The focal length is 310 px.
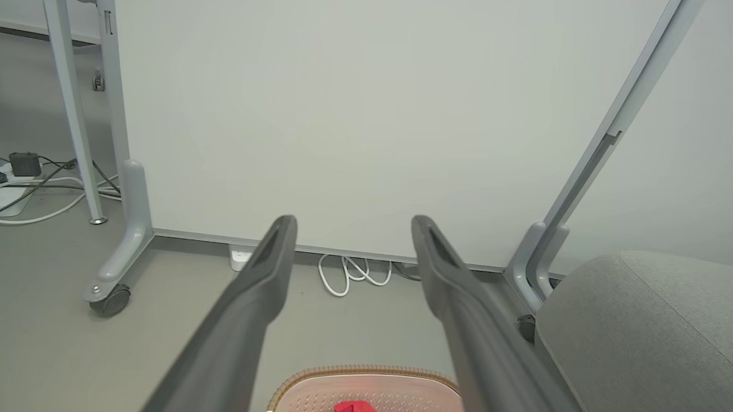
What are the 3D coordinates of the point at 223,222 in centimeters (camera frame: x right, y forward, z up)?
(-32.0, 69.7, -3.7)

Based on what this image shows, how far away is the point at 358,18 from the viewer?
0.515 m

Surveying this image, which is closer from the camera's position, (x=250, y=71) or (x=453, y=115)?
(x=250, y=71)

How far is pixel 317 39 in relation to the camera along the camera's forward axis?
20.66 inches

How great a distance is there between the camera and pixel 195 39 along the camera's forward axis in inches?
19.87

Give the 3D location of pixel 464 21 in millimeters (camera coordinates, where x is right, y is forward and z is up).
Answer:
(170, 533, 322)

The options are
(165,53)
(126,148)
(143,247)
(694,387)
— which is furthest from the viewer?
(143,247)

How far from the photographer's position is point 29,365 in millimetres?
468

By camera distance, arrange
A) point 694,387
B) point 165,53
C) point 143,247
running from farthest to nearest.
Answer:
point 143,247 > point 165,53 > point 694,387

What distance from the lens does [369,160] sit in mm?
654

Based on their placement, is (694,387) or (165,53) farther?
(165,53)

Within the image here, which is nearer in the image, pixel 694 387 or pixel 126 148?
pixel 694 387

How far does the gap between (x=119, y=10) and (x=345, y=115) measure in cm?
40.1

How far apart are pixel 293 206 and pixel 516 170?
1.662 ft

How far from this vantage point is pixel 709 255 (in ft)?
3.060

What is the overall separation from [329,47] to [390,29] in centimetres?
11.0

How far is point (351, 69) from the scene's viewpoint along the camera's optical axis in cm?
55.6

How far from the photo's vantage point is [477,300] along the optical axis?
0.069m

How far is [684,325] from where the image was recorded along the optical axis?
406 mm

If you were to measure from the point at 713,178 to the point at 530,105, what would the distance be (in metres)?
0.607

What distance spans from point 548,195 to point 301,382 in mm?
678

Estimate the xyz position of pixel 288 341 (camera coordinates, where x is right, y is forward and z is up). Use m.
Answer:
(-0.155, 0.619, -0.270)

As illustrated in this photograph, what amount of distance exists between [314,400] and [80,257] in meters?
0.628
